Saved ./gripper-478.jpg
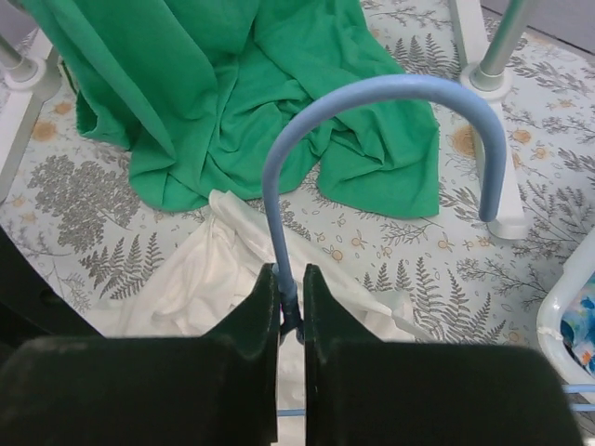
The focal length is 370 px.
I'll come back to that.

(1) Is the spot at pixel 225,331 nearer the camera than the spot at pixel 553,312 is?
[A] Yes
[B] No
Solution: A
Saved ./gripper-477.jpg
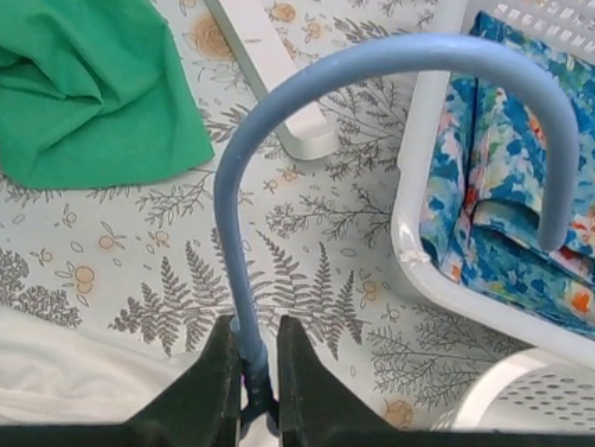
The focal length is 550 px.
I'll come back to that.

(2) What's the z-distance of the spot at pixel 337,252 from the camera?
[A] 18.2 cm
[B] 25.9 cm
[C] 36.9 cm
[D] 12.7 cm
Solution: C
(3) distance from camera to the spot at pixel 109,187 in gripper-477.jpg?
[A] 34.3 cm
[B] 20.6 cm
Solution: A
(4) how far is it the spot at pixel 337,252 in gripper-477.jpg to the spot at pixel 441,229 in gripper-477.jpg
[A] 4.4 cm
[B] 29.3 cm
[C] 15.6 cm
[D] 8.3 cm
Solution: D
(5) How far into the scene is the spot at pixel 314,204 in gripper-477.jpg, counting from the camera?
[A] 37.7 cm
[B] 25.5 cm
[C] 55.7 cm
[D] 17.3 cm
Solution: A
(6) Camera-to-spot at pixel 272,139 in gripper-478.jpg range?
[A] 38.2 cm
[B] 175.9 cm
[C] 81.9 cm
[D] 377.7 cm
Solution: A
